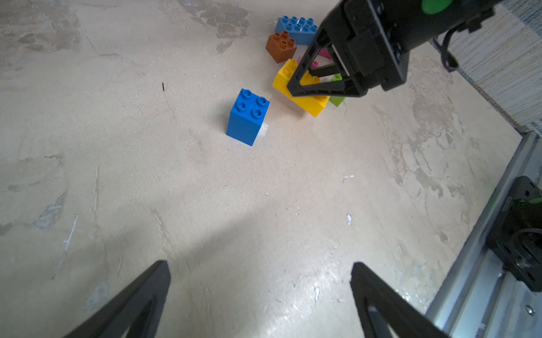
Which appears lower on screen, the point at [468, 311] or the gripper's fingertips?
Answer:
the point at [468, 311]
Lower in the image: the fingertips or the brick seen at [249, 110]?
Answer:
the fingertips
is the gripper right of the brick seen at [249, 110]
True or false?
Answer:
true
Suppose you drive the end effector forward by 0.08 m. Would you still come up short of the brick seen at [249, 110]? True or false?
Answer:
true
